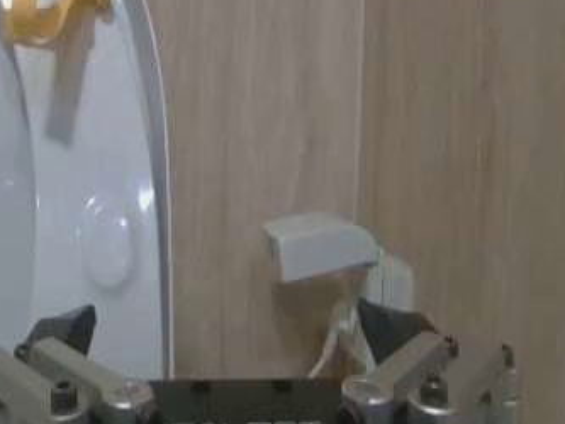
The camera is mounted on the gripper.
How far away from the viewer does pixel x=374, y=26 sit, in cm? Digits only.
69.6
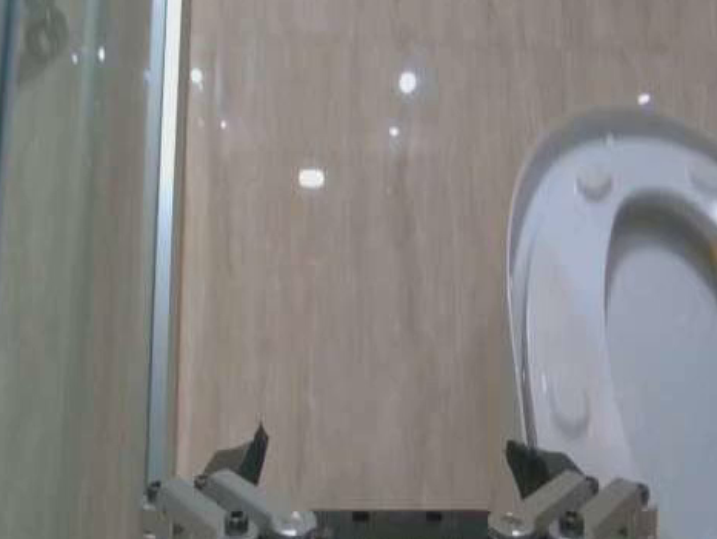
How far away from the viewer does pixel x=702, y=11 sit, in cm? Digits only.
88.1
